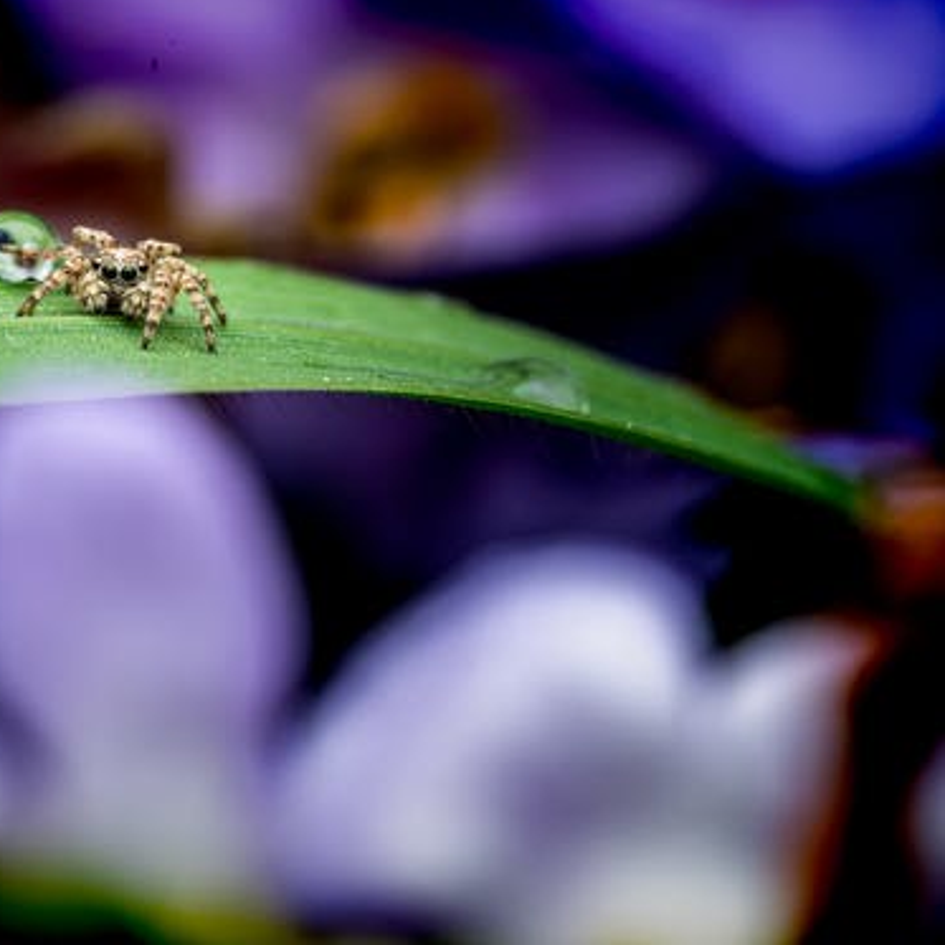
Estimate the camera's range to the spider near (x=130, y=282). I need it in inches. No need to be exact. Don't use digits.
Three inches
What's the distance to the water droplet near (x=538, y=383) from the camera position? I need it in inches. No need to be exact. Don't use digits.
Three inches
